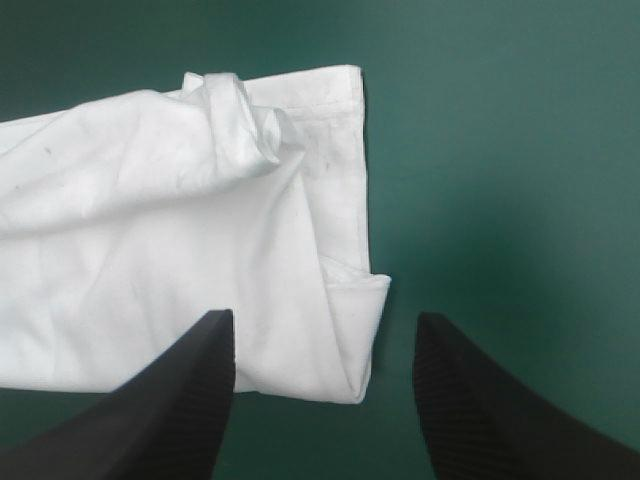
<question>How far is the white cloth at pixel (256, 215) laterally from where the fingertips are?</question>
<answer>0.03 m left</answer>
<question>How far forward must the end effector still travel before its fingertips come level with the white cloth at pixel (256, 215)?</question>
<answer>0.12 m</answer>
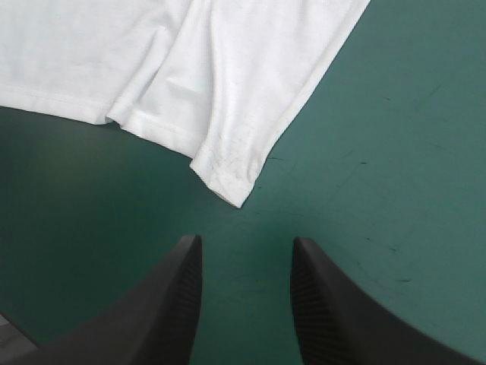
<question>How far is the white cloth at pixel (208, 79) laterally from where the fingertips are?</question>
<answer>0.03 m left</answer>
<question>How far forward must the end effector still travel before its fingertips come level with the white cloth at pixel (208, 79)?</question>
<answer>0.23 m</answer>
